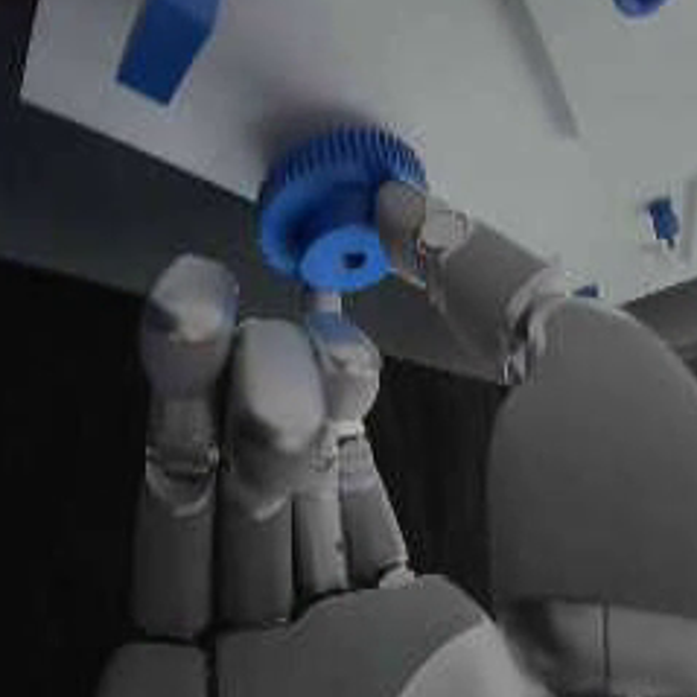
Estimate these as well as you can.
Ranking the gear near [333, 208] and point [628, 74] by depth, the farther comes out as the gear near [333, 208].
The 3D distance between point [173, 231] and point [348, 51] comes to one hundred fifteen millimetres.
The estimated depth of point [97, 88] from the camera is ninety-five millimetres.
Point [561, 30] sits seventy-three millimetres from the camera.
